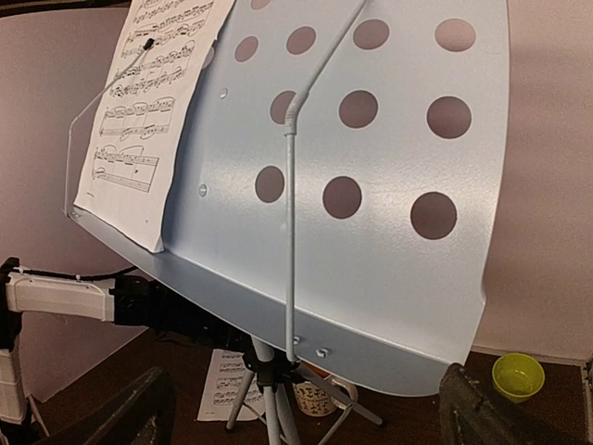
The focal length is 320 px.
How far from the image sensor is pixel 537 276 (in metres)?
0.494

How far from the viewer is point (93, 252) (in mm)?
720

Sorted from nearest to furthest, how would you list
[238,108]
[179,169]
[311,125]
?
[311,125]
[238,108]
[179,169]

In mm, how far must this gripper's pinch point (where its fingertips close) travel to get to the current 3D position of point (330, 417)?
533

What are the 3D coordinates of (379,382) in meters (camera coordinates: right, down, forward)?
(0.028, 0.058, 0.100)

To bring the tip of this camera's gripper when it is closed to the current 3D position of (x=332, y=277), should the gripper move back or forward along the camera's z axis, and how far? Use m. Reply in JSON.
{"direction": "forward", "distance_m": 0.053}

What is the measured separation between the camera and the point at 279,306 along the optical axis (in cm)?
15.5

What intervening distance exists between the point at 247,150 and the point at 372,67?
0.273ft

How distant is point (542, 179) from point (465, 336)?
50.0cm

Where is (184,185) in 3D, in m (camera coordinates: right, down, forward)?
(-0.080, -0.024, 0.206)

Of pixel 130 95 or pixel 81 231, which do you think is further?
pixel 81 231

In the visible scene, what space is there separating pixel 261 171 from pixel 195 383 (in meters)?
0.645

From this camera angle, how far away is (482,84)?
110mm

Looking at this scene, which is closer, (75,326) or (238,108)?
(238,108)

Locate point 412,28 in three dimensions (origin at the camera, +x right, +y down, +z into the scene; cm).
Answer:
(5.4, -9.3, 12.6)

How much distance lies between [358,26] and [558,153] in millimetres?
490

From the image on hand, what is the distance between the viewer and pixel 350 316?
0.139 m

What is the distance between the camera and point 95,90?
0.663 metres

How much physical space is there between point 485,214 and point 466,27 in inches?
3.43

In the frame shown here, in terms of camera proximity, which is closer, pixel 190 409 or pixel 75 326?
pixel 190 409

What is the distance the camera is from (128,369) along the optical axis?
667 millimetres

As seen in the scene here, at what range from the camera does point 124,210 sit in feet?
0.760

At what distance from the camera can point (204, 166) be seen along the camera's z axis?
0.642ft

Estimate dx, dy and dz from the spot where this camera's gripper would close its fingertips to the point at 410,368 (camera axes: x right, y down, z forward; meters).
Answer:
(0.041, 0.004, 0.017)

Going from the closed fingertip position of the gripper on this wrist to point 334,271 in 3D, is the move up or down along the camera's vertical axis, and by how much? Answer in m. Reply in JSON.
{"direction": "up", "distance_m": 0.031}

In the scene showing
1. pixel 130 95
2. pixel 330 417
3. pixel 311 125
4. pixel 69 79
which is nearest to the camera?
pixel 311 125

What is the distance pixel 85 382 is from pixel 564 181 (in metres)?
1.157
